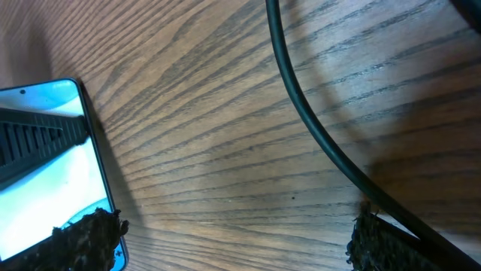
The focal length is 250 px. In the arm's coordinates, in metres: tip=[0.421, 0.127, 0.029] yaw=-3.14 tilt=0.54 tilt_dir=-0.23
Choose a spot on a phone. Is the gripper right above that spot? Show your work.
Phone: at (58, 190)
Going straight down, the gripper lands at: (276, 181)
Error right in the image ≈ -0.160 m
Error up in the image ≈ -0.036 m
Image right, in the arm's axes = (cos(yaw), sin(yaw)) = (cos(-3.14), sin(-3.14)) = (-1.000, -0.002)
Image up, in the arm's axes = (-sin(yaw), cos(yaw)) = (0.002, -1.000)
Move = error right × image right + error up × image up = -0.160 × (-1.000, -0.002) + (-0.036) × (0.002, -1.000) = (0.160, 0.036) m
Target = tip + move = (0.421, 0.127) + (0.160, 0.036) = (0.581, 0.163) m
Distance to move = √(0.160² + 0.036²) = 0.164 m
Lined up (within 0.02 m)? 0.164 ≥ 0.02, so no
